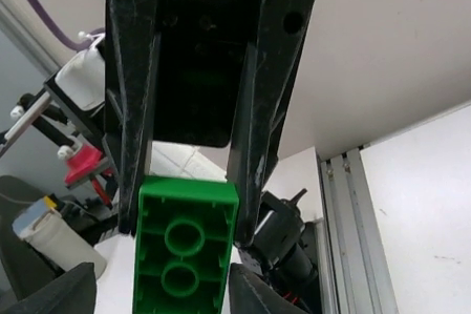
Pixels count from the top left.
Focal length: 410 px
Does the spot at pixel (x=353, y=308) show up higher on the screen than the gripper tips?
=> no
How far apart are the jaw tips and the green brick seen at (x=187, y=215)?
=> 26 millimeters
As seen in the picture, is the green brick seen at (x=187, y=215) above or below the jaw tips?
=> above
